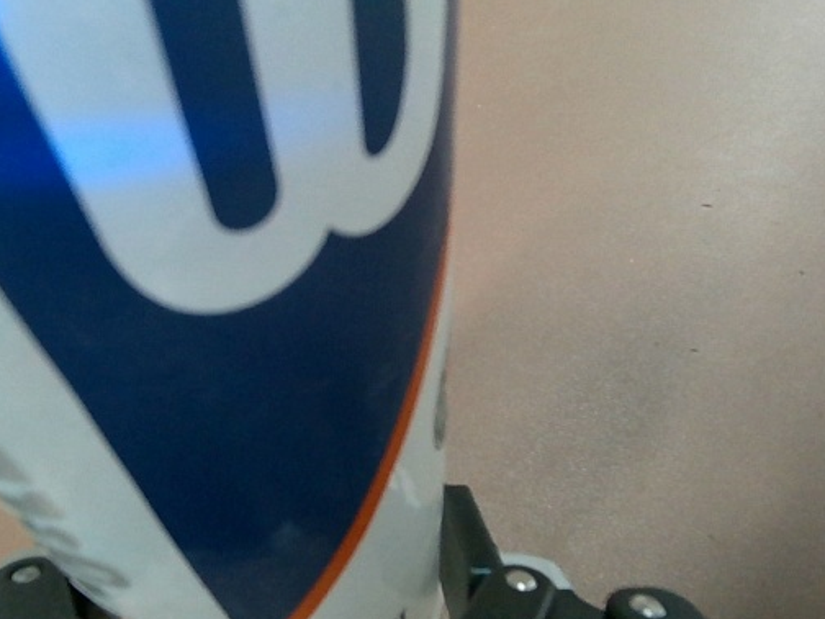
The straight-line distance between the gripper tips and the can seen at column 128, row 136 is 14.1 centimetres.
